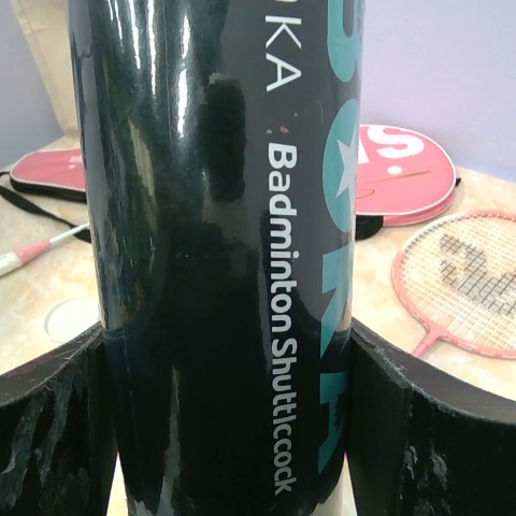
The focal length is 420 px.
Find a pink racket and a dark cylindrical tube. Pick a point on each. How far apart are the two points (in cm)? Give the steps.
Pink racket: pixel (495, 285), depth: about 48.8 cm
Dark cylindrical tube: pixel (219, 108), depth: about 7.5 cm
Difference across the image: about 30.2 cm
Depth difference = 48.8 - 7.5 = 41.3 cm
Total distance = sqrt(difference across the image^2 + depth difference^2) = sqrt(30.2^2 + 41.3^2) = 51.2 cm
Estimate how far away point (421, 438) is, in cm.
7.1
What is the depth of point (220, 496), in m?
0.09
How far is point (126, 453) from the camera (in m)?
0.10
